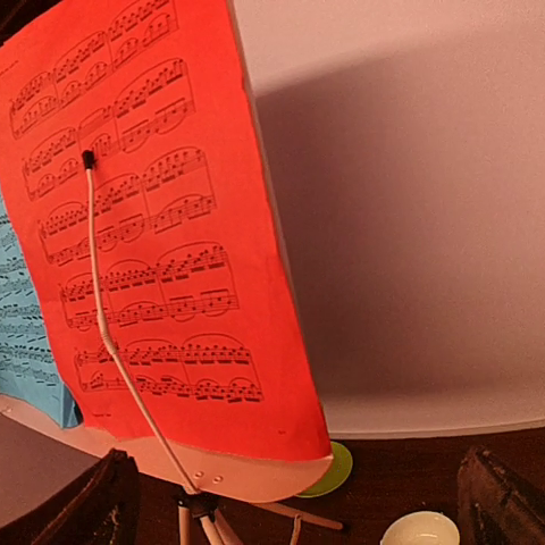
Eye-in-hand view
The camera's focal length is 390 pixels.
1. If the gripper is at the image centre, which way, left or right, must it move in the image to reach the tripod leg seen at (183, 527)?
left
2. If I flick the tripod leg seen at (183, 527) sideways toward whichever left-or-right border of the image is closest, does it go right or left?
left
